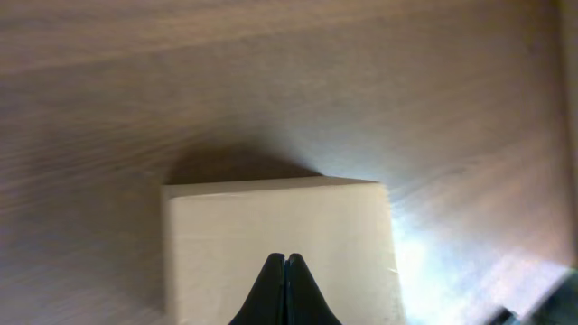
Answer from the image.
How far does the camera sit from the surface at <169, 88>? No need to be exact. About 29 cm.
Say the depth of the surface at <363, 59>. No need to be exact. About 40 cm.
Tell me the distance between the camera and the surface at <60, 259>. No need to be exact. About 25 cm.
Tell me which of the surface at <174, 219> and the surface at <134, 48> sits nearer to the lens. The surface at <174, 219>.
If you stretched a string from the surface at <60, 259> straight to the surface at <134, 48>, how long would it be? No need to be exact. About 20 cm.
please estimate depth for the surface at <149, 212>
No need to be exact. About 29 cm.
